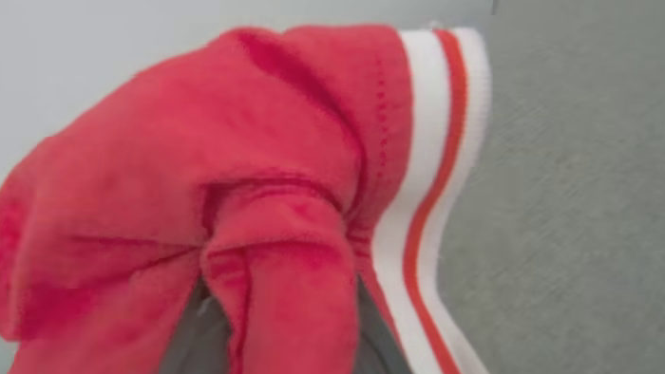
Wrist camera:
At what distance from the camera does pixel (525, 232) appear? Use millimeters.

Approx. 312 millimeters.

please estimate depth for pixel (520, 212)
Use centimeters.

Approx. 32.1 centimeters.

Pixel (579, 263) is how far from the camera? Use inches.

Approx. 11.6 inches.

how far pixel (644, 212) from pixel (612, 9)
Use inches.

Approx. 9.2 inches.

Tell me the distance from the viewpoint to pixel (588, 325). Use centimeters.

Approx. 27.1 centimeters.

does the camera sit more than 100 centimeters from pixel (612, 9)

No.

